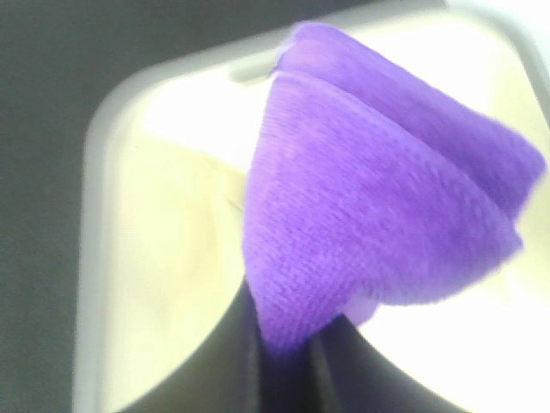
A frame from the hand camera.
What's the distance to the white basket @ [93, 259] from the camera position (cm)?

48.0 cm

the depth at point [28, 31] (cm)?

61.1 cm

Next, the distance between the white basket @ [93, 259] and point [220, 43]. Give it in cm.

29.7 cm

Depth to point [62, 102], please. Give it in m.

0.558 m

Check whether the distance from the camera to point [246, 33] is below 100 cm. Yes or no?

Yes

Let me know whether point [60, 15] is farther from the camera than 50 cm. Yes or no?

Yes

